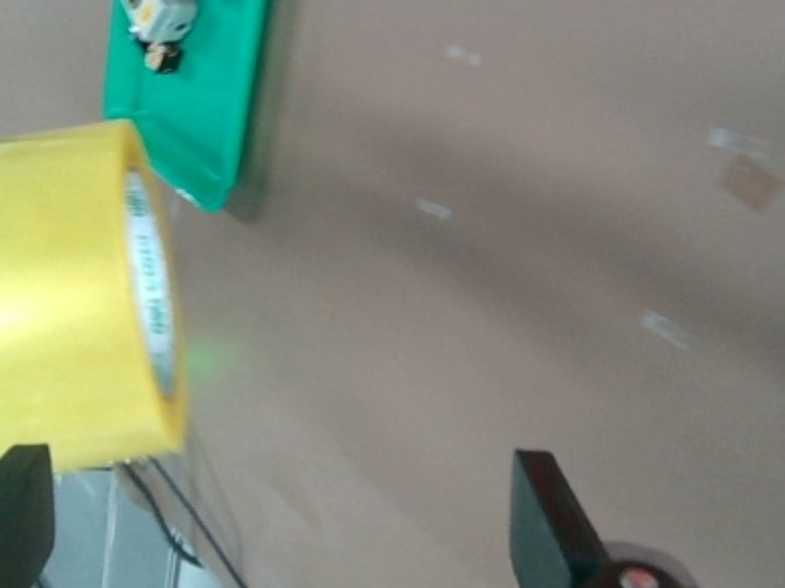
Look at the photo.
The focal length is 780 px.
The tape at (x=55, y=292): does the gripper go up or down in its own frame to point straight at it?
up
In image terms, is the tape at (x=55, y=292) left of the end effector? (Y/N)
Y
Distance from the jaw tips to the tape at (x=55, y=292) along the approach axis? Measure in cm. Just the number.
5.0
